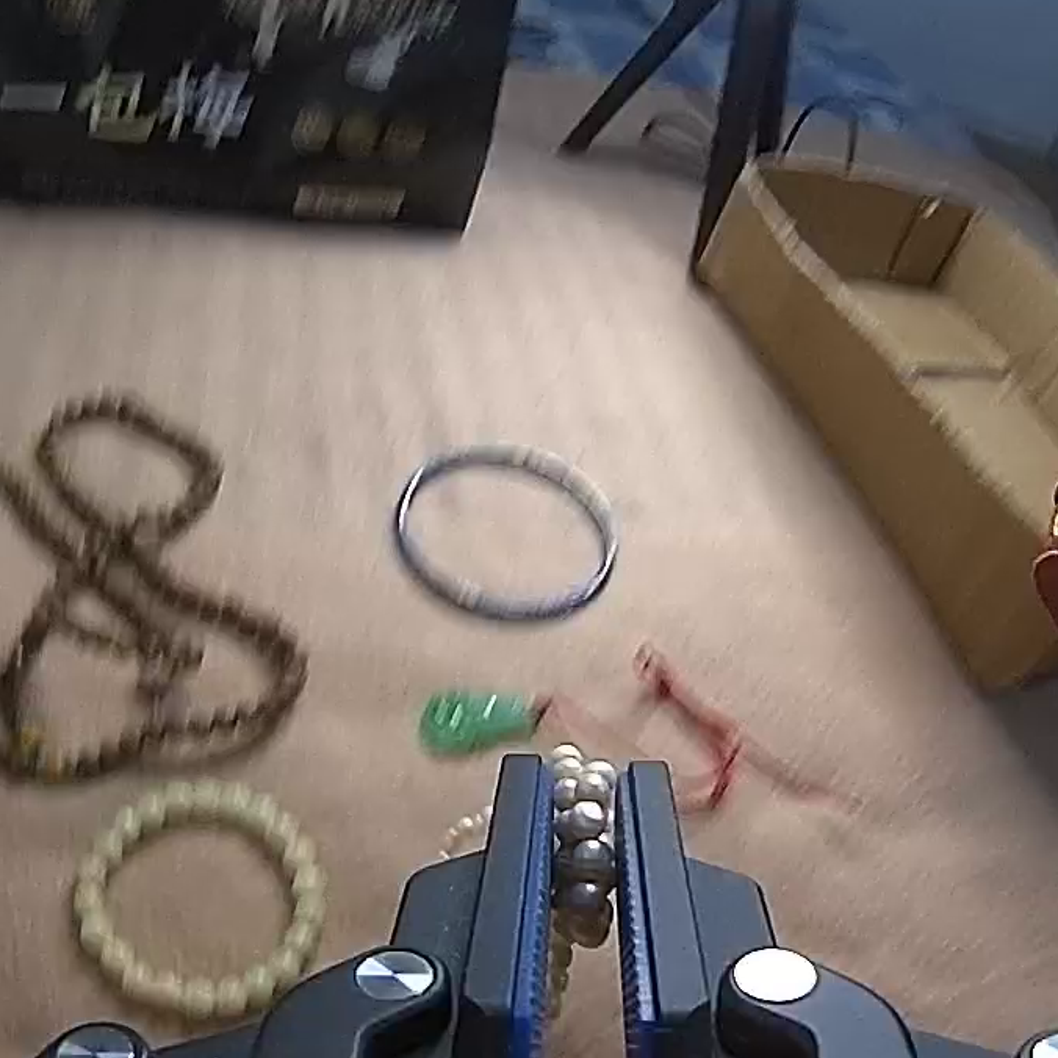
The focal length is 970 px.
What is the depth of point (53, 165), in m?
0.352
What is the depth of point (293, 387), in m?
0.329
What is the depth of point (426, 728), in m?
0.256
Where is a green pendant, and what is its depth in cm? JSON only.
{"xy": [456, 725], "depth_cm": 25.9}
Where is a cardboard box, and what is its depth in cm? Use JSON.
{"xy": [933, 343], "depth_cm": 46.6}
